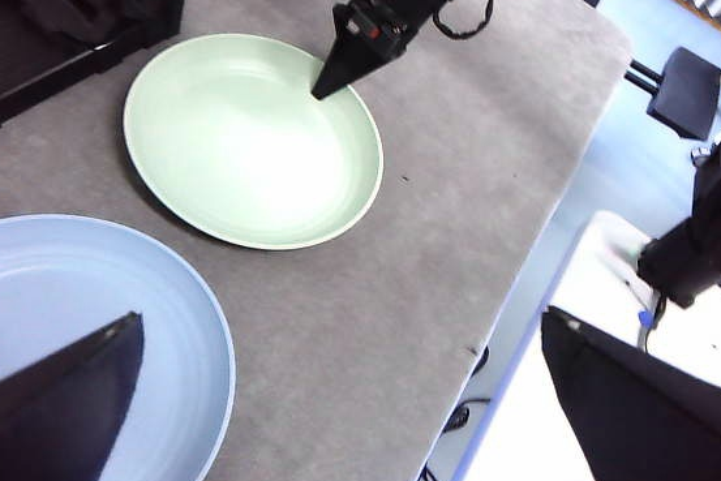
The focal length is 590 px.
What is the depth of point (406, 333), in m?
0.43
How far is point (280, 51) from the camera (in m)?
0.53
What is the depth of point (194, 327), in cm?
36.3
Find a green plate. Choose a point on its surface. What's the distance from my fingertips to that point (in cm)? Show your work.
Where the fingertips would meet: at (343, 329), depth: about 13.3 cm
Green plate: at (271, 168), depth: about 47.3 cm
Forward = object depth - fingertip depth = 47.3 - 13.3 = 34.0 cm
Right of the fingertips: about -5.7 cm
Down from the fingertips: about -6.0 cm
Distance = sqrt(forward^2 + right^2 + down^2) = sqrt(34.0^2 + (-5.7)^2 + (-6.0)^2) = 35.0 cm
